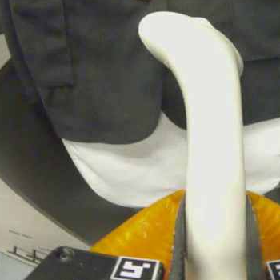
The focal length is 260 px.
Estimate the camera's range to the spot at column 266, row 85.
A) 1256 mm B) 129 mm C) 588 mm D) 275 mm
D) 275 mm
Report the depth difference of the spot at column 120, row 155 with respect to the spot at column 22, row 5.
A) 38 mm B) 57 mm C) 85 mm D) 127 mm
D) 127 mm
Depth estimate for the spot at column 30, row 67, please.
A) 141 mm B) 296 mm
B) 296 mm
